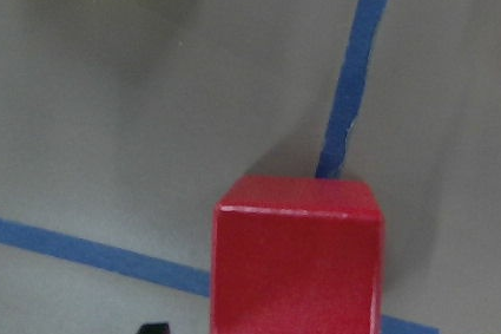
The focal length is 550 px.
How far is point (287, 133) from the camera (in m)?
0.20
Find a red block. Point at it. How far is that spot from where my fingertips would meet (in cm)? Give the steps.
Where the fingertips would meet: at (333, 332), depth ~ 16.0 cm
Red block: at (297, 241), depth ~ 15.5 cm
Forward = object depth - fingertip depth = 15.5 - 16.0 = -0.5 cm
Right of the fingertips ~ -1.1 cm
Down from the fingertips ~ -2.7 cm
Straight-line distance = sqrt(forward**2 + right**2 + down**2) = sqrt((-0.5)**2 + (-1.1)**2 + (-2.7)**2) = 3.0 cm
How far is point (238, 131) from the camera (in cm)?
20.4
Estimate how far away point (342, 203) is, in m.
0.16
